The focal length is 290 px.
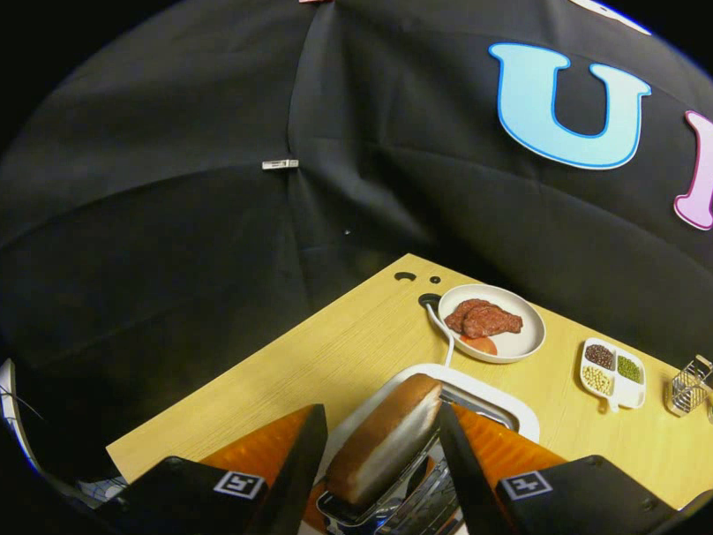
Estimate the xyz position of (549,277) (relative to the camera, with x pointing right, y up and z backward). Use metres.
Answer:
(0.423, -0.015, -0.538)

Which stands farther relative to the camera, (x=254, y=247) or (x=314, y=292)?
(x=314, y=292)

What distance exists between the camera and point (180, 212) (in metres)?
0.526

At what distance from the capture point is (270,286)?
30.44 inches

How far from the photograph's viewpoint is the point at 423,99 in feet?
1.803

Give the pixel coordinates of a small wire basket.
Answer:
(689, 386)

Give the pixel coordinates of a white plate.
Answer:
(532, 338)

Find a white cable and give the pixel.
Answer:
(449, 354)

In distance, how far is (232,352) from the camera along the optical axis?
719mm

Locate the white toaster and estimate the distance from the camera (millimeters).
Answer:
[503,412], 157 millimeters

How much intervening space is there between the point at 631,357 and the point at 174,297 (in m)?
0.985

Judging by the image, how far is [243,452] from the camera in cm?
8.3

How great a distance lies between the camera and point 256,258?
0.715m

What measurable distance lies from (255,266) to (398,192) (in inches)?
16.46

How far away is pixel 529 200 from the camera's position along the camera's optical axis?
1.668 ft

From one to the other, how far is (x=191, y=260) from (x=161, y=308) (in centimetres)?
14.2

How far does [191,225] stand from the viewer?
1.820 feet

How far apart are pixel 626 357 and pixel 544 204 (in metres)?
0.397

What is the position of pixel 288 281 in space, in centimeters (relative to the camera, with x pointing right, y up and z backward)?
(-19.6, -4.2, -81.3)

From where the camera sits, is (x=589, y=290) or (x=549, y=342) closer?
(x=549, y=342)

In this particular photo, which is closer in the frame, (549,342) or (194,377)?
(549,342)
